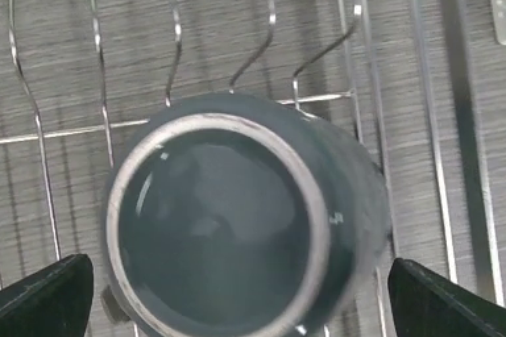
remaining end effector advance to the dish rack seen at (3, 40)? In m, please. Reply in plain English.
0.151 metres from the fingertips.
Is the dish rack seen at (3, 40) leftward or rightward of the gripper? Reply in plain English.
My answer: left.
Quick check: fingertips to the dark grey mug, along the approach axis, how far? In m, please. Reply in plain English.
0.010 metres ahead.
I need to line up with the dark grey mug. How far sideways? In m, please. Reply in plain English.
My estimate is 0.003 metres to the right.
